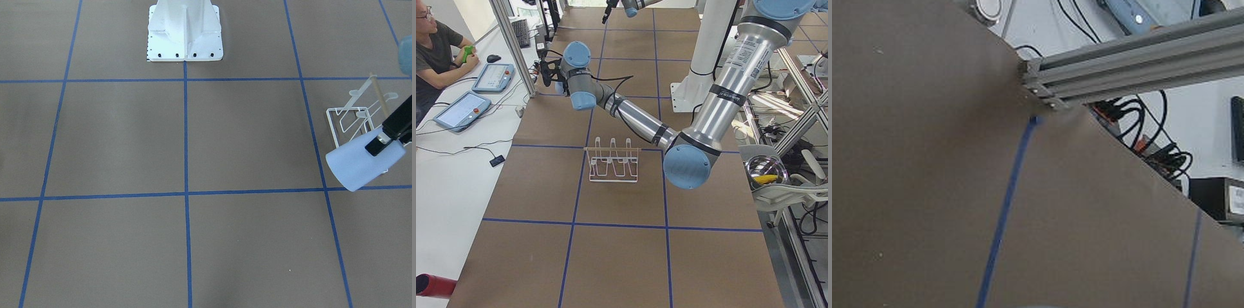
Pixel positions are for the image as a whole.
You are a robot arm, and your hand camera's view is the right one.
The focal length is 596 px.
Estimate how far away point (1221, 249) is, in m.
0.99
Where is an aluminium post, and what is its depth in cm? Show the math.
Pixel: (1212, 51)
Edge pixels: (1218, 14), (1233, 77)
Apparent size = sqrt((1233 - 1218)**2 + (77 - 14)**2) = 65 px
Actual size ~ 5.9 cm
Depth = focal length * actual size / apparent size = 596 * 5.9 / 65 = 54.1 cm
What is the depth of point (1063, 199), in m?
0.71
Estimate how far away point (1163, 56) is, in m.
0.56
